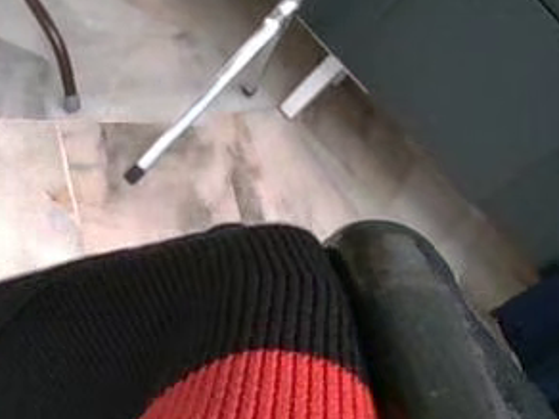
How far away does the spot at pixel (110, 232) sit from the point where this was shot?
1.184 m.
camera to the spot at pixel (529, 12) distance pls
1.299 m.
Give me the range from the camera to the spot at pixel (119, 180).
1.261 m.
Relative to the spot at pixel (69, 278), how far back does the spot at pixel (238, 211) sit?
1.297 m.
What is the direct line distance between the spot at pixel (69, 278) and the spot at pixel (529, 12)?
1.300 m.
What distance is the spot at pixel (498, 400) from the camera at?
0.068 m.
